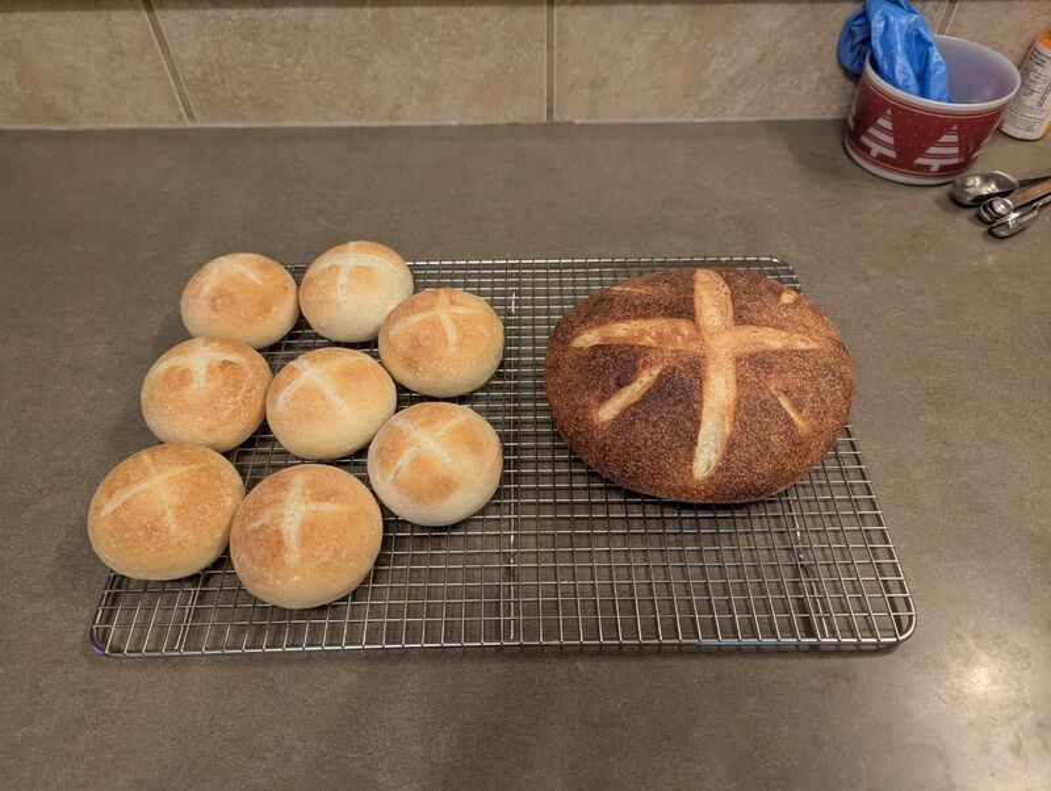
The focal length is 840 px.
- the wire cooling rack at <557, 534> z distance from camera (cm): 44.6
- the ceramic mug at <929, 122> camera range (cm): 59.2
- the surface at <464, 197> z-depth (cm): 65.6
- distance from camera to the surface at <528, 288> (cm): 57.1
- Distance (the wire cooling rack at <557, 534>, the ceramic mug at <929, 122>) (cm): 40.5
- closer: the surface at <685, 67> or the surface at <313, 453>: surface at <313, 453>
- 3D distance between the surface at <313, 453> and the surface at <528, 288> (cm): 19.4
